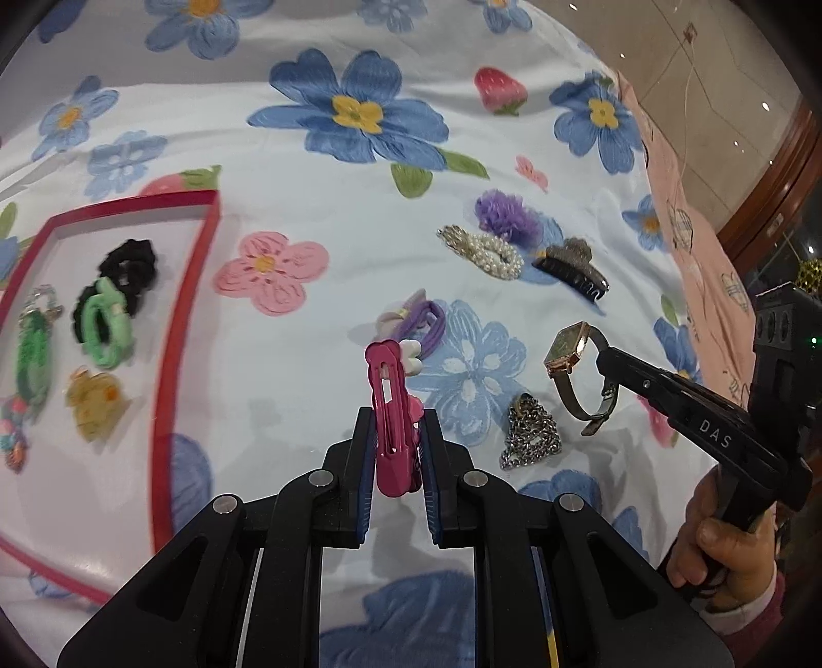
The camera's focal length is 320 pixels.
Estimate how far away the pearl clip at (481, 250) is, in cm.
30.6
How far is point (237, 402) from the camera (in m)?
0.159
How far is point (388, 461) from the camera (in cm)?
11.2
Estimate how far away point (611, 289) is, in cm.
36.7
